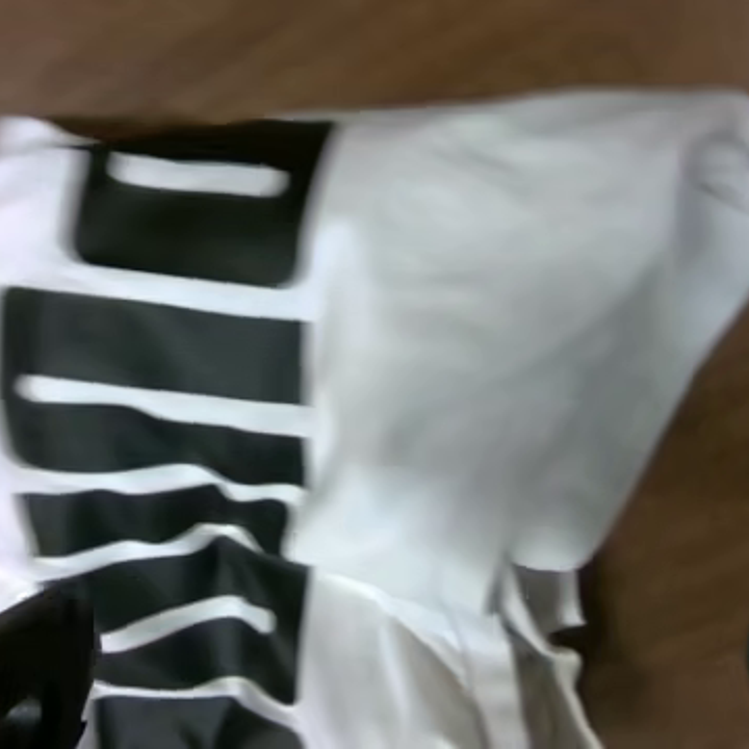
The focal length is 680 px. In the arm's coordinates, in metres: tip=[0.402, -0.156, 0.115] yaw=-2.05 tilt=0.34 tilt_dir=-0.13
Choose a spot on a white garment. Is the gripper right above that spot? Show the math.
White garment: pixel (548, 236)
Going straight down, the gripper lands at: (465, 451)
Error right in the picture ≈ 0.020 m
Error up in the picture ≈ 0.059 m
Picture right, in the arm's axes = (cos(yaw), sin(yaw)) = (cos(-2.05), sin(-2.05)) = (-0.461, -0.887)
Picture up, in the arm's axes = (-sin(yaw), cos(yaw)) = (0.887, -0.461)
Move = error right · picture right + error up · picture up = 0.020 · (-0.461, -0.887) + 0.059 · (0.887, -0.461) = (0.043, -0.045) m
New position = tip + move = (0.402, -0.156) + (0.043, -0.045) = (0.445, -0.201) m
Length of the move = √(0.043² + (-0.045)²) = 0.062 m
Lined up (within 0.02 m)? 0.062 ≥ 0.02, so no
